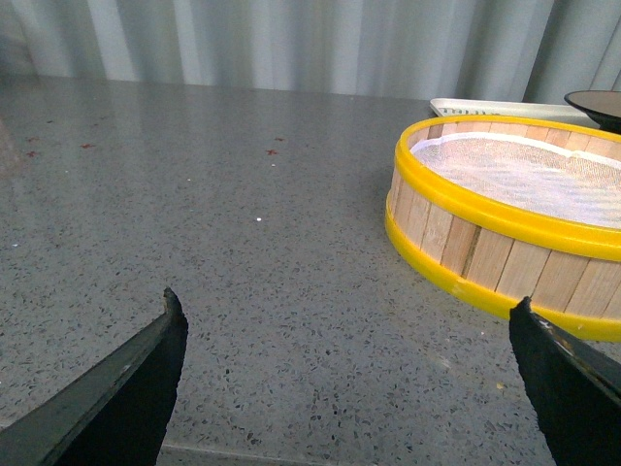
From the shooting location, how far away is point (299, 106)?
0.651 metres

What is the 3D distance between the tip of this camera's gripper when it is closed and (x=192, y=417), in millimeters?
107

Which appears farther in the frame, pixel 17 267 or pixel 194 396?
pixel 17 267

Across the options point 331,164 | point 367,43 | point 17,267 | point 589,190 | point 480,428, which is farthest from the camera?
point 367,43

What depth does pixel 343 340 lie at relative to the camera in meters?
0.211

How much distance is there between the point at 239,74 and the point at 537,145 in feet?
1.837

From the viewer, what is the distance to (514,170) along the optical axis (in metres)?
0.357

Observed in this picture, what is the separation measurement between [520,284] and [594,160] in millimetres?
214

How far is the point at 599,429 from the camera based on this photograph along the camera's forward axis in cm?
7.3

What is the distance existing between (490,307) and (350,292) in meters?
0.084

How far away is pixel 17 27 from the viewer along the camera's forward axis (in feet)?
2.384

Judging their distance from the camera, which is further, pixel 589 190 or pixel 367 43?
pixel 367 43

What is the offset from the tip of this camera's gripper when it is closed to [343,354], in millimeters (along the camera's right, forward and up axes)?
(8, 100, -39)

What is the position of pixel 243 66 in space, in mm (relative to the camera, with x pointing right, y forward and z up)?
(-128, 732, 327)

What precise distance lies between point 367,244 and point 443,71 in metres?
0.540

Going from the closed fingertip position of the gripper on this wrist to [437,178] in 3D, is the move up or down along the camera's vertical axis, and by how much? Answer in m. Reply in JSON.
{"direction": "up", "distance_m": 0.059}

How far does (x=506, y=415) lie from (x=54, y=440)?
18.2cm

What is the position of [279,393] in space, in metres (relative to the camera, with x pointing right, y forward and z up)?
(-0.014, 0.181, -0.073)

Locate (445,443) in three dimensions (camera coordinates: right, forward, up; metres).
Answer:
(0.058, 0.164, -0.087)

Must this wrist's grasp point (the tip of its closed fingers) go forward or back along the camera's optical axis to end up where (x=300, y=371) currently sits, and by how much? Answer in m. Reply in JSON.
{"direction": "forward", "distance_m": 0.090}

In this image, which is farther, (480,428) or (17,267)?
(17,267)

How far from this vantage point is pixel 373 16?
669 millimetres

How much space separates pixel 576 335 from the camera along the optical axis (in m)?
0.218

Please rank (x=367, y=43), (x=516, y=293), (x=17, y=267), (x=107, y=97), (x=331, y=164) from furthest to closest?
(x=367, y=43) → (x=107, y=97) → (x=331, y=164) → (x=17, y=267) → (x=516, y=293)

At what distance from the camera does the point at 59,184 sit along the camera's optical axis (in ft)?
1.175

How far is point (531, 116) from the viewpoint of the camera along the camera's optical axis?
2.107 feet

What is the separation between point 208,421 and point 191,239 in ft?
0.496
